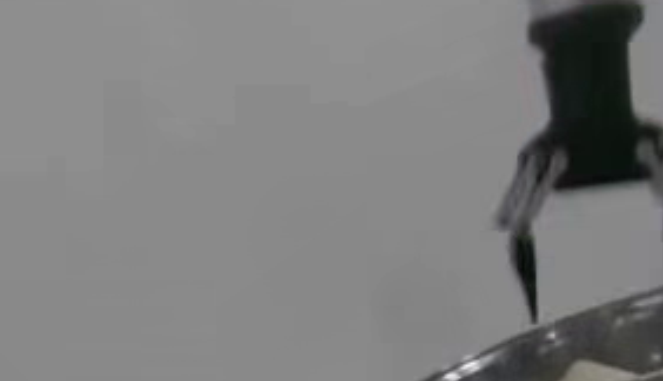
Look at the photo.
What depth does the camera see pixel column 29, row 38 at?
71.5 centimetres
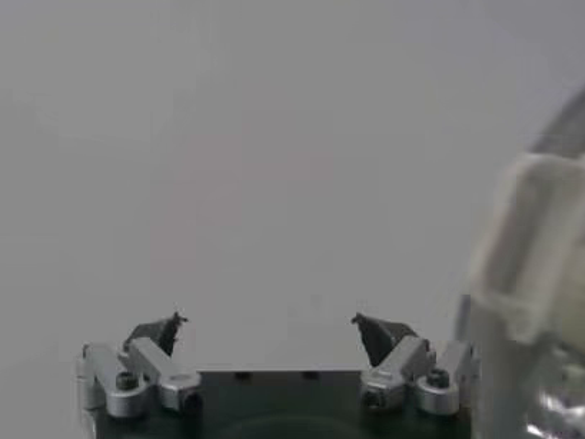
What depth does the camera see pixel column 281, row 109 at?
56.7 centimetres
